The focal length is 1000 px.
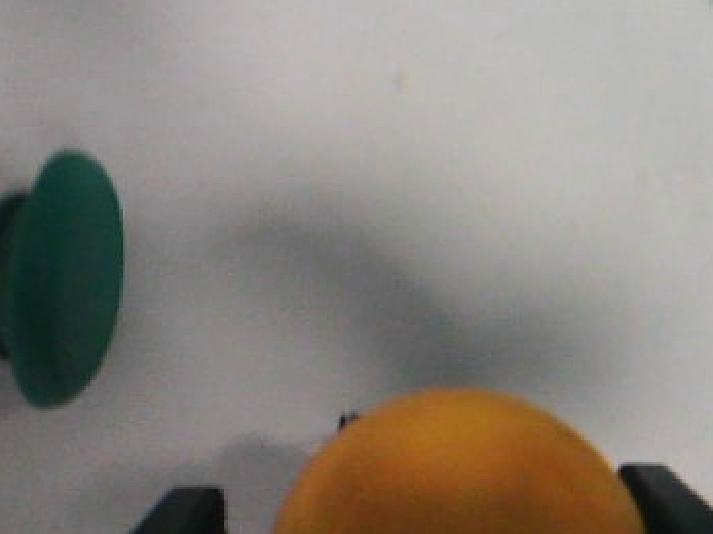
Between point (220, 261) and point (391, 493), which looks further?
point (220, 261)

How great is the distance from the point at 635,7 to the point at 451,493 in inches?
5.14

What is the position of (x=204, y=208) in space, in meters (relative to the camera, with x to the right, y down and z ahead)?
(-0.028, -0.011, 0.187)

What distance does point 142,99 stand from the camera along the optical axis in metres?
0.19

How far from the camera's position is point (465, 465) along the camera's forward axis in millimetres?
100

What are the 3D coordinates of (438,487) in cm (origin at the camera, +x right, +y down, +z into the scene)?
(0.8, 2.2, 10.0)

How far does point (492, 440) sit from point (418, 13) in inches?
4.56

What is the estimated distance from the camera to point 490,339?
18.4 centimetres

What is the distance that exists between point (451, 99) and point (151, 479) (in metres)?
0.09

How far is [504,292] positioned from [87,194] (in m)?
0.07

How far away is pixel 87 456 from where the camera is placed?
0.18m

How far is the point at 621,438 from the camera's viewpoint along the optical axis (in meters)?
0.18

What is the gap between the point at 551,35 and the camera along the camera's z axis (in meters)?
0.20

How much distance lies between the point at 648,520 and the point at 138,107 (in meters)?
0.13

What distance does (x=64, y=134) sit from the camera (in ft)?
0.62

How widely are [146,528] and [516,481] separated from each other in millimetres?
35

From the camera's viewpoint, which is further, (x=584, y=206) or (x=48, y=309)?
(x=584, y=206)

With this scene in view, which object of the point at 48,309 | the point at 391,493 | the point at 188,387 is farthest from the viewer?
the point at 188,387

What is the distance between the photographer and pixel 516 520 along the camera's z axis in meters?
0.10

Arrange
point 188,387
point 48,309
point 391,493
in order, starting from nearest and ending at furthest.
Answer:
point 391,493
point 48,309
point 188,387

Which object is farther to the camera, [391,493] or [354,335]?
[354,335]

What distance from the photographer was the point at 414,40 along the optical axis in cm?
19.4

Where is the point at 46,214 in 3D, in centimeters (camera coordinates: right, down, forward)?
(-4.5, -0.8, 15.2)
